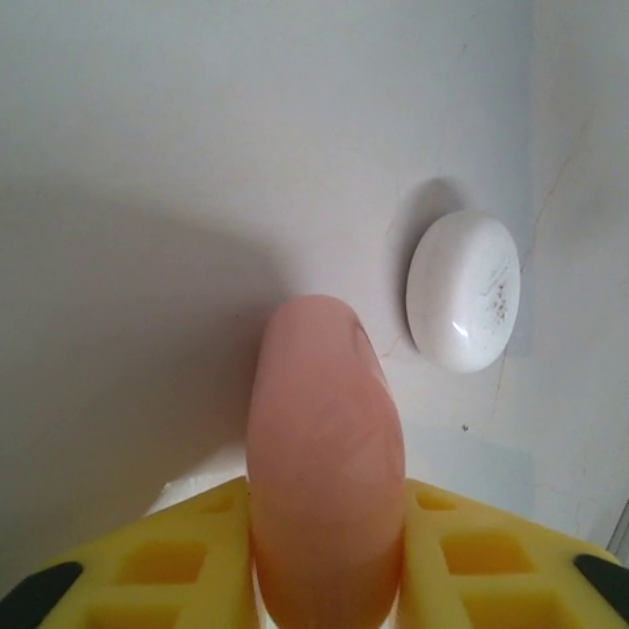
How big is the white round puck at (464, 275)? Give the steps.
Actual size ≈ 4.7 cm
Opposite edges: (457, 372), (469, 210)
Size in pixels = √((469 - 457)² + (372 - 210)²) = 162 px
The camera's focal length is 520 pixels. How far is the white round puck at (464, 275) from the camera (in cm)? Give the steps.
Distance = focal length × actual size / size in pixels = 520 × 4.7 / 162 = 15.1 cm
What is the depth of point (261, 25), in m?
0.102
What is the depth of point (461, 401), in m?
0.188
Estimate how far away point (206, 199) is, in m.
0.097
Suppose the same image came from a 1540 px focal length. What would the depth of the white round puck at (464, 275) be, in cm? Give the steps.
Distance = focal length × actual size / size in pixels = 1540 × 4.7 / 162 = 44.7 cm
